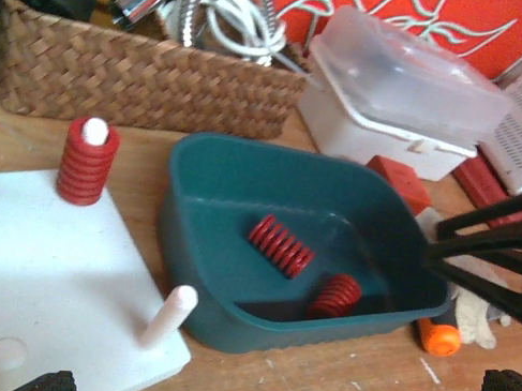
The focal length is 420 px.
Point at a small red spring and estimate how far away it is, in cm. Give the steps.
Pixel: (270, 236)
Edge pixels: (257, 224), (304, 268)
Apparent size = sqrt((304 - 257)^2 + (268 - 224)^2) = 64 px
True size ≈ 5.3 cm
Distance from the camera = focal length * true size / apparent size = 420 * 5.3 / 64 = 34.8 cm
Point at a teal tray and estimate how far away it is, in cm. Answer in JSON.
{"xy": [337, 206], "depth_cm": 43.5}
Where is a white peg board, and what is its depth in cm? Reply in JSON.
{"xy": [42, 270], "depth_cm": 24.1}
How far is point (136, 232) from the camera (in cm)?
30.8
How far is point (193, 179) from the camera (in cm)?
33.3
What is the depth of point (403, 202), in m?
0.408
